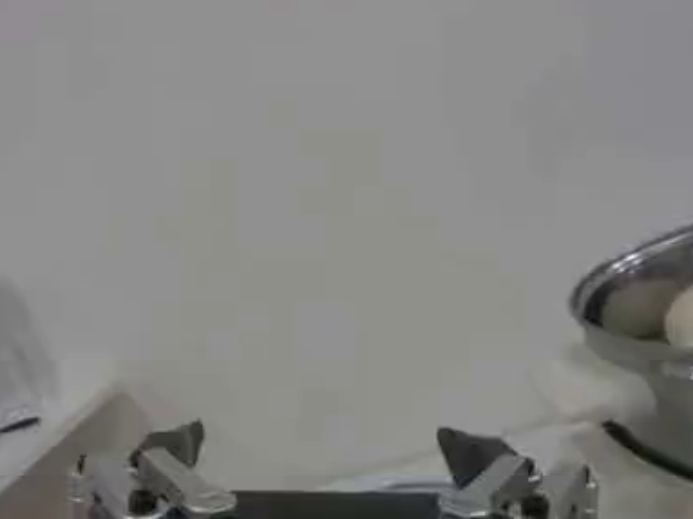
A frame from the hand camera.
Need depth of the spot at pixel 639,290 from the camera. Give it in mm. 466
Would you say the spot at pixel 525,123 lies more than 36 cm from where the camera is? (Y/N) Y
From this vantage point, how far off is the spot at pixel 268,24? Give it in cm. 66.1
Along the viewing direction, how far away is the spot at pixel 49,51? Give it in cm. 68.4
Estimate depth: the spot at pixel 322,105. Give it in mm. 669
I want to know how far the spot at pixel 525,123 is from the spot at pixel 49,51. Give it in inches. 21.6
